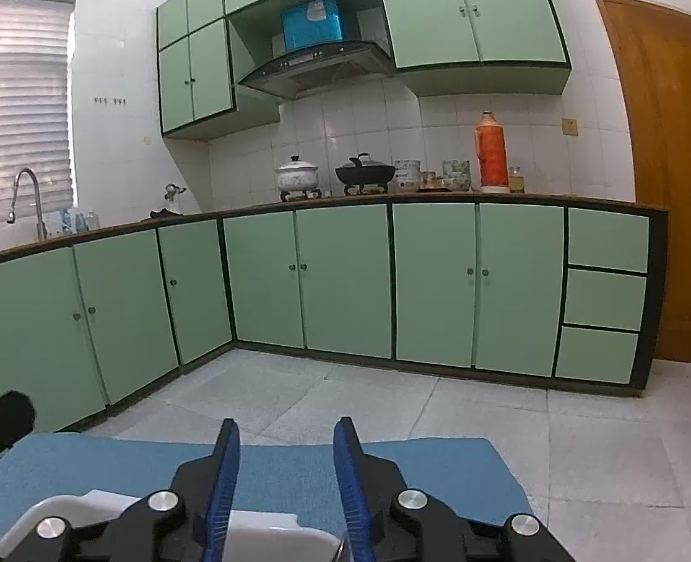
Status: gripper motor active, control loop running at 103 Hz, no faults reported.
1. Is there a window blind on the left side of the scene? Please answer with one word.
Yes
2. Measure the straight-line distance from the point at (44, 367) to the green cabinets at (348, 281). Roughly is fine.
4 ft.
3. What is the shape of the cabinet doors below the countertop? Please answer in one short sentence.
The cabinet doors are rectangular.
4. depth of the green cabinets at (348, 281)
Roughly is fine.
6 ft.
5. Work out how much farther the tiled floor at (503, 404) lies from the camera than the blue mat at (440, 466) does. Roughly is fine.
3 ft.
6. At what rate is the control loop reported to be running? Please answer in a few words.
103 Hz
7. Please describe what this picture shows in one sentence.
The picture shows a kitchen with pale green cabinets, cookware on a stove beneath a range hood, and a two-fingered gripper above a blue surface in the foreground.
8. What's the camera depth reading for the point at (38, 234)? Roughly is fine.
5 ft.
